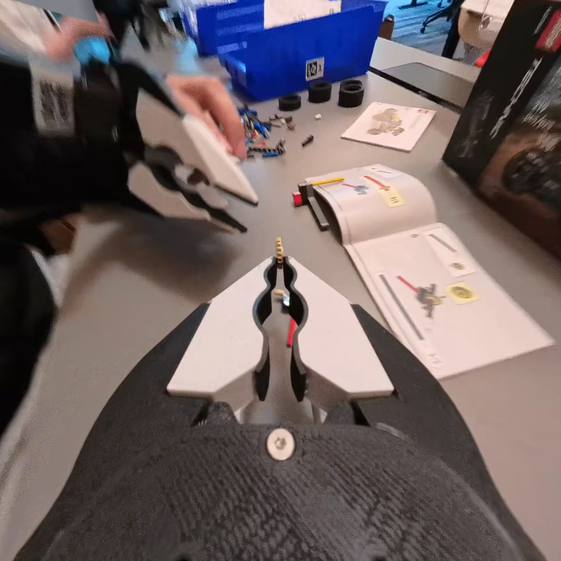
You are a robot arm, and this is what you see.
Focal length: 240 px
Are the camera and the point at (98, 458) separated by more than 4 centimeters? (Y/N) Y
closest to cam between the point at (327, 118) and the point at (190, 20)? Looking at the point at (327, 118) and the point at (190, 20), the camera sits closer to the point at (327, 118).
Report the depth difference of the point at (158, 242) with respect to the point at (3, 436). Measure in centimeters. The depth gap between the point at (3, 436) and the farther point at (158, 242) is 8.9 centimeters.
From where this photo was taken, how far away is the point at (185, 251)? Measure in centimeters. The distance between the lens and the point at (185, 251) is 25.2 centimeters.
